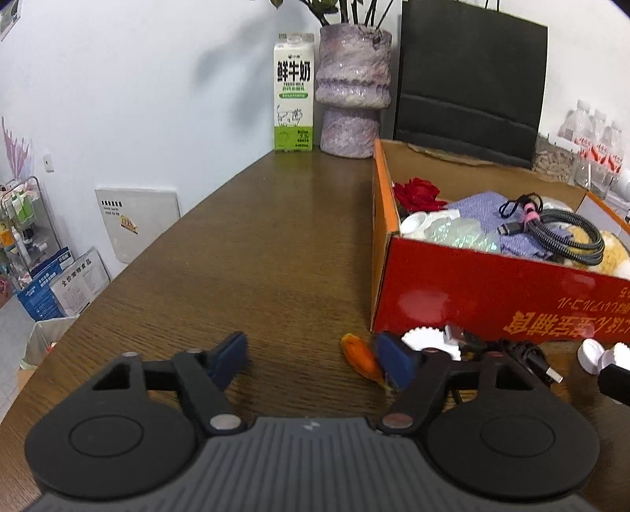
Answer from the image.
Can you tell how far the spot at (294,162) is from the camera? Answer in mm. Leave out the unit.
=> 460
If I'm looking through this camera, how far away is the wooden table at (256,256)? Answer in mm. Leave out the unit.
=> 245
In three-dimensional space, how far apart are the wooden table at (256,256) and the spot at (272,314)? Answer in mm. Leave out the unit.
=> 70
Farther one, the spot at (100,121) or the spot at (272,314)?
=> spot at (100,121)
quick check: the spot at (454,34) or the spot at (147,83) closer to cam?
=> spot at (454,34)
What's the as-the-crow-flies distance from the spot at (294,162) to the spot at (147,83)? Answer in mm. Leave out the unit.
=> 545
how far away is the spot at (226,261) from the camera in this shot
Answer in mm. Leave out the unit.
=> 238
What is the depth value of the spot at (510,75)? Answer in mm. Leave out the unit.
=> 323
